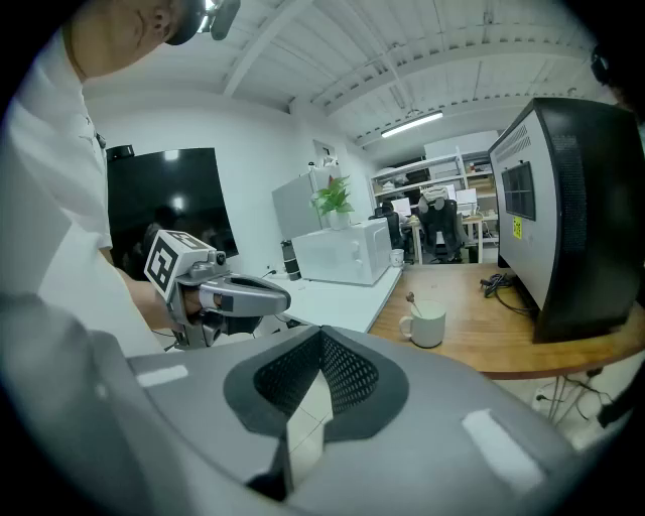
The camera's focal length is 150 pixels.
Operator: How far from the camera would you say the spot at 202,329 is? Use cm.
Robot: 15.0 centimetres
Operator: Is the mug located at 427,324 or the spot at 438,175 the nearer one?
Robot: the mug located at 427,324
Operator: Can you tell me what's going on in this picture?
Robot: A person in a white shirt holds a gripper device with a square black-and-white marker in a bright workspace with tables, a mug, a potted plant and a large black-framed screen or machine.
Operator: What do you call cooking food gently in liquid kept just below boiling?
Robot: Simmering
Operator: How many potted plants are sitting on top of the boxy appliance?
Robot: There is one potted plant on it.
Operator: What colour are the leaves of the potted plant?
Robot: Green
